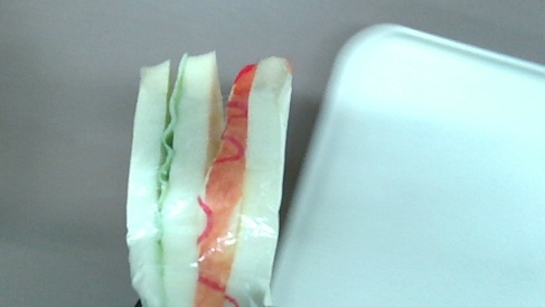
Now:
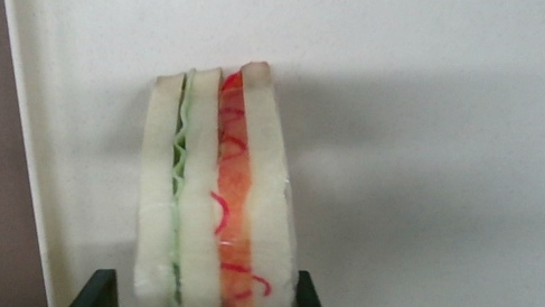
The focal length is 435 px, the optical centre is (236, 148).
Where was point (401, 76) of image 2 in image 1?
[518, 169]
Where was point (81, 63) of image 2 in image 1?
[346, 113]
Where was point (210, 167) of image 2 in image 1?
moved
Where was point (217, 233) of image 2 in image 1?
moved
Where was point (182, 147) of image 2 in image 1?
moved
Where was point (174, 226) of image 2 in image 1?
moved
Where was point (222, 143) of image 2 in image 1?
moved
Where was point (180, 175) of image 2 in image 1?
moved
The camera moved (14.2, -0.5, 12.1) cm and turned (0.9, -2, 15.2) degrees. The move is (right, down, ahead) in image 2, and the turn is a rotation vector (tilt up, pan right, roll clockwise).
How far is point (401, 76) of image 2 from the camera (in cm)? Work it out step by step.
Same point in image 1: (518, 169)
Lens distortion: small
Without the rotation = (518, 169) rotated by (-0.9, 2, -15.2) degrees = (536, 98)
Disparity in x = 536 - 401 = 135 px
Pixels from centre = 536 - 236 = 300 px
Depth = (focal length * move right - pixels from centre * move ahead) / disparity = (435 * 14.2 - 300 * 12.1) / 135 = (6177 - 3630) / 135 = 2547 / 135 = 18.9 cm
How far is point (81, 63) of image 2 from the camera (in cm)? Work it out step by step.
Same point in image 1: (346, 113)
Lens distortion: small
Without the rotation = (346, 113) rotated by (-0.9, 2, -15.2) degrees = (350, 90)
Disparity in x = 350 - 81 = 269 px
Pixels from centre = 350 - 236 = 114 px
Depth = (focal length * move right - pixels from centre * move ahead) / disparity = (435 * 14.2 - 114 * 12.1) / 269 = (6177 - 1379.4) / 269 = 4797.6 / 269 = 17.8 cm
